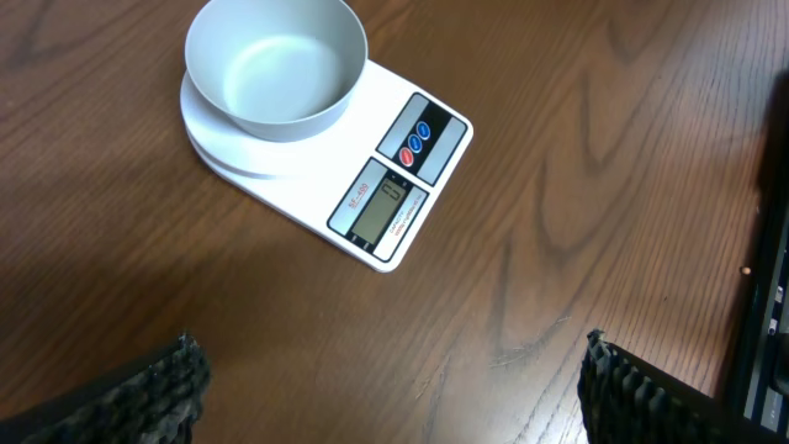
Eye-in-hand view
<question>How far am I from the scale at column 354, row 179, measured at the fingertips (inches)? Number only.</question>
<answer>9.0</answer>
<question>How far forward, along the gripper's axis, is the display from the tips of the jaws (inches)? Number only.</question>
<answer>8.5</answer>
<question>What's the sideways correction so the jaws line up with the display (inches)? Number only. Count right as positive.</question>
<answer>-0.4</answer>
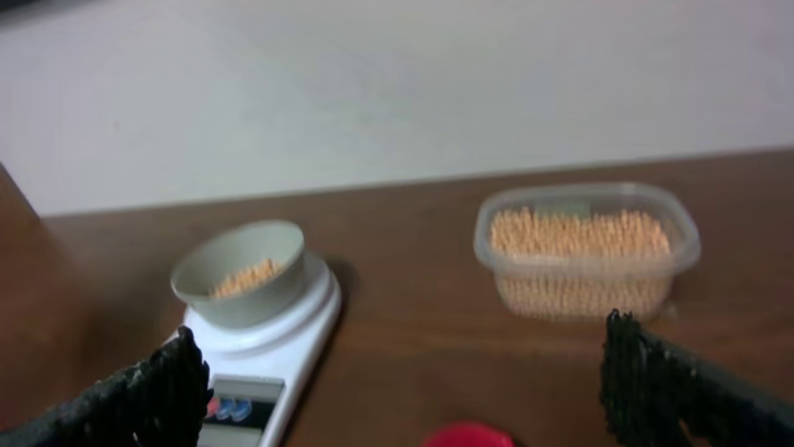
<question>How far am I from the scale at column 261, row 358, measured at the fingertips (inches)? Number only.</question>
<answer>10.8</answer>
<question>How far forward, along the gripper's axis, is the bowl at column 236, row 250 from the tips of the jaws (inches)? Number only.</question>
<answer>11.5</answer>
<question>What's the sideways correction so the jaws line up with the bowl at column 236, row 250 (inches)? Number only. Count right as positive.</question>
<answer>-6.4</answer>
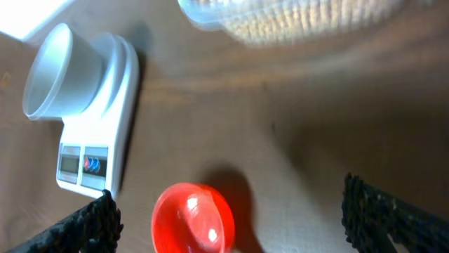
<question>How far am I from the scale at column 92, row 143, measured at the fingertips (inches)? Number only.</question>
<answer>10.2</answer>
